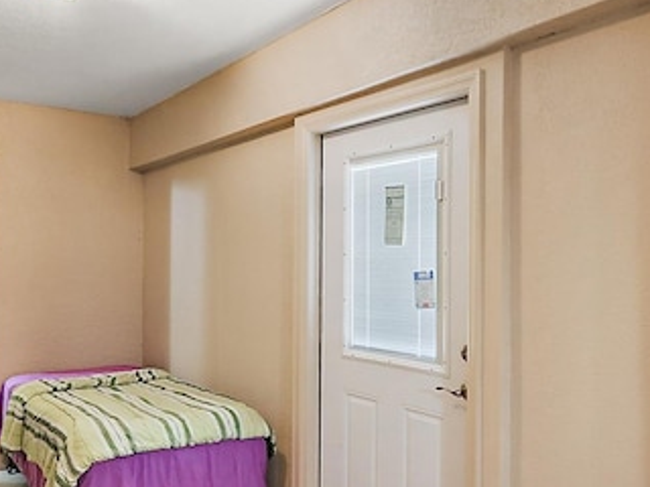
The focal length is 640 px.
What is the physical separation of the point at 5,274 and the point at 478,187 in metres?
3.13

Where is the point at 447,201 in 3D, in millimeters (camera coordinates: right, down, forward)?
(450, -153, 2412)

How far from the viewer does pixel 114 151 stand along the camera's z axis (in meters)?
4.42

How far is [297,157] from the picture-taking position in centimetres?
301

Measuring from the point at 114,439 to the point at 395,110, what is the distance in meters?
1.81

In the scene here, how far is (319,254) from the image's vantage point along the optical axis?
118 inches

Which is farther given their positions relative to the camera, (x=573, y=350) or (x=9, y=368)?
(x=9, y=368)

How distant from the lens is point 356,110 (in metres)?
2.68

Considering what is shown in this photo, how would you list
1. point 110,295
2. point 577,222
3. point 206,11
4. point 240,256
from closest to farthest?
point 577,222 < point 206,11 < point 240,256 < point 110,295

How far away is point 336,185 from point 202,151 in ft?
4.12

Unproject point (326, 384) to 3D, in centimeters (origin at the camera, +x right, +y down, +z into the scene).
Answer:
(0, 66, 297)

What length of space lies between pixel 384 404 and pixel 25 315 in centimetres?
257

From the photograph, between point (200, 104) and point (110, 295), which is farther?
point (110, 295)

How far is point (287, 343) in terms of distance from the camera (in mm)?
3163

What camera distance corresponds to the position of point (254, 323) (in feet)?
11.1

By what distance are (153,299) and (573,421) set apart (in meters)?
3.10

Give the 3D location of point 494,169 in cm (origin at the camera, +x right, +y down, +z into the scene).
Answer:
(55, -24, 213)

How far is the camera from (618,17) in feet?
6.27

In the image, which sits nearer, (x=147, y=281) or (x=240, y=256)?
(x=240, y=256)

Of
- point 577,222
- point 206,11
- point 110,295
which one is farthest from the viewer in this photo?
point 110,295

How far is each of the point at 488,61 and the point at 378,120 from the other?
24.8 inches

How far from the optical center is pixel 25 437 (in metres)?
3.17

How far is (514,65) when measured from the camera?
216 centimetres
